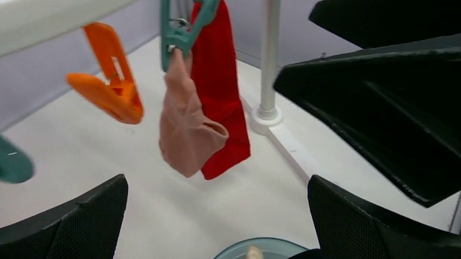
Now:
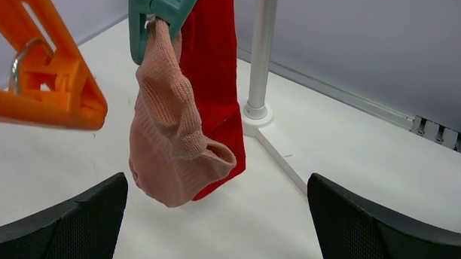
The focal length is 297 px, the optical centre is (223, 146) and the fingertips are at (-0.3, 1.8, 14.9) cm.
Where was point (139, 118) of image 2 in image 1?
[166, 108]
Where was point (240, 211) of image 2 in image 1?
[248, 192]
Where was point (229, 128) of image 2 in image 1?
[234, 120]
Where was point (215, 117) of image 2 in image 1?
[223, 110]
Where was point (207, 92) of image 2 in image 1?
[214, 91]
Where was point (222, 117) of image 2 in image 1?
[228, 110]
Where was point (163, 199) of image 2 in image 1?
[182, 170]
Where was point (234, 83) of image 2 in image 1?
[236, 85]
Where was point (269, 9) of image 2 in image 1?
[272, 28]
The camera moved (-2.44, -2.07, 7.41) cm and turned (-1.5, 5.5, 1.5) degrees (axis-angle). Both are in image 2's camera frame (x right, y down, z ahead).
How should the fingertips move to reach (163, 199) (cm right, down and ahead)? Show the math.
In image 1: (182, 170)
Lens distortion: small
With the camera's turn undone = (182, 170) rotated by (1.5, -5.5, -1.5) degrees = (153, 164)
Shift in y = 164 − 199 = -35 px
Pixels from centre = 164 − 146 = 18 px
Depth = (focal length × move down − pixels from centre × move ahead) ÷ shift = (297 × (-2.07) − 18 × 7.41) ÷ (-35) = (-614.79 − 133.38) ÷ (-35) = -748.17 ÷ (-35) = 21.4 cm
Right of the camera = (x − centre x) × depth ÷ focal length = (163 − 223) × 21.4 ÷ 297 = -4.3 cm
Down from the camera = (y − centre y) × depth ÷ focal length = (199 − 146) × 21.4 ÷ 297 = 3.8 cm
From the fingertips = (right, down, depth) − fingertips = (-4.3, 3.8, 21.4) − (-0.3, 1.8, 14.9) = (-4.0, 2.0, 6.5) cm
Between the fingers? no
